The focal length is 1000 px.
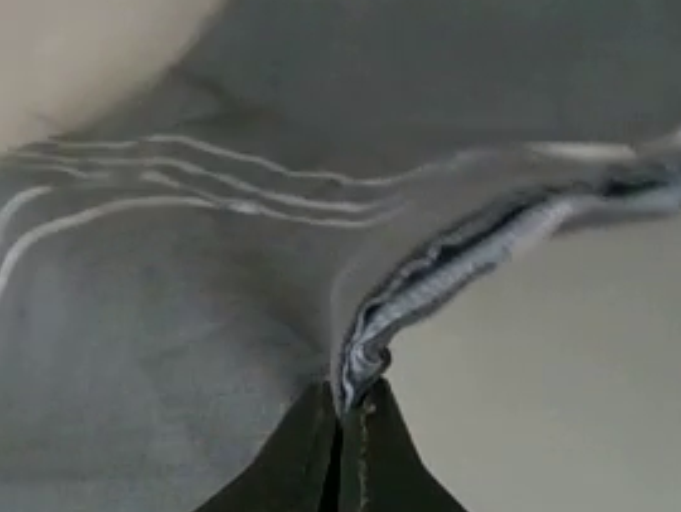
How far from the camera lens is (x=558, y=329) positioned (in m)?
0.443

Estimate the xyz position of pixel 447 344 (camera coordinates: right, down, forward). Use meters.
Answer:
(0.054, 0.044, 0.497)

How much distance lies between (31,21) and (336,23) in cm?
22.5

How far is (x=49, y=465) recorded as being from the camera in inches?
12.61

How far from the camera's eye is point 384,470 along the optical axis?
0.104 metres

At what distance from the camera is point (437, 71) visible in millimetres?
490

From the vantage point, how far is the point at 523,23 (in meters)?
0.464

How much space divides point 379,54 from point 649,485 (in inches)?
10.12

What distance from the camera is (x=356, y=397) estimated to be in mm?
133

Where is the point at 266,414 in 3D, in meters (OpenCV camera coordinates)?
(-0.020, 0.043, 0.269)

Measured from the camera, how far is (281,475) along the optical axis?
10.4 centimetres

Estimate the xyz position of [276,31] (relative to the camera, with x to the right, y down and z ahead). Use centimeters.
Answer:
(-3.7, -13.2, 59.2)

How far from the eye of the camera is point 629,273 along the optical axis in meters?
0.414

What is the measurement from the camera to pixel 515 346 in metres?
0.462
